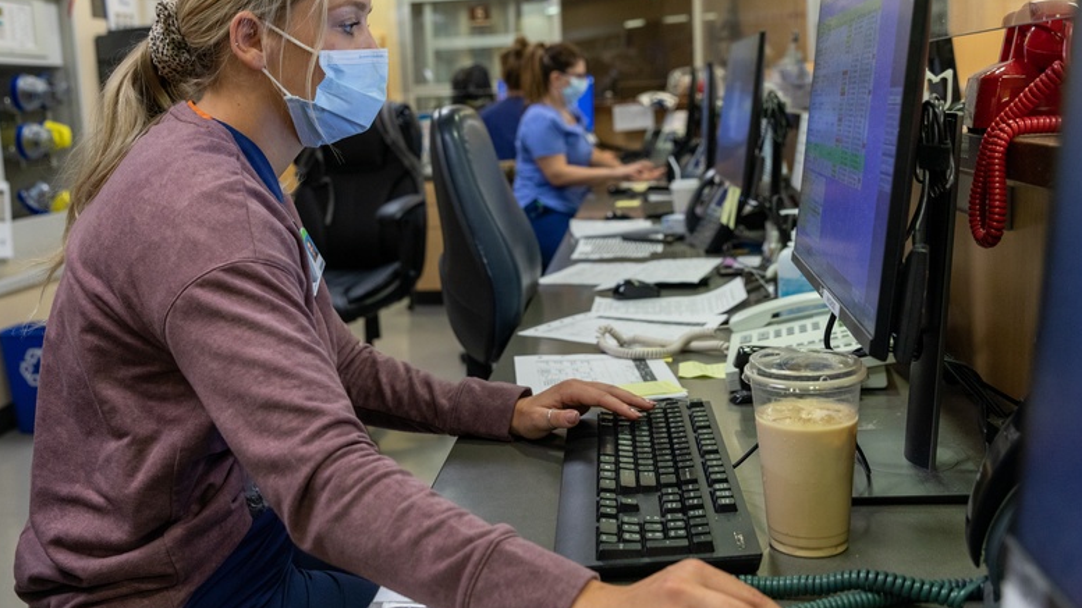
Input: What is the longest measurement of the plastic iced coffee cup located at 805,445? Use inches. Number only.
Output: 5.9
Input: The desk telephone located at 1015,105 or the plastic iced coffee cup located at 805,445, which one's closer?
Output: plastic iced coffee cup
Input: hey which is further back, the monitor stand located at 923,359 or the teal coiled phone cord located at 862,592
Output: monitor stand
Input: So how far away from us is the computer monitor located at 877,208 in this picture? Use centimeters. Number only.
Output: 108.3
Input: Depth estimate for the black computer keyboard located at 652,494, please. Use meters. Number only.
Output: 1.092
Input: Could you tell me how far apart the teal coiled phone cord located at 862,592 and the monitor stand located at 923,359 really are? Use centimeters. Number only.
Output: 26.0
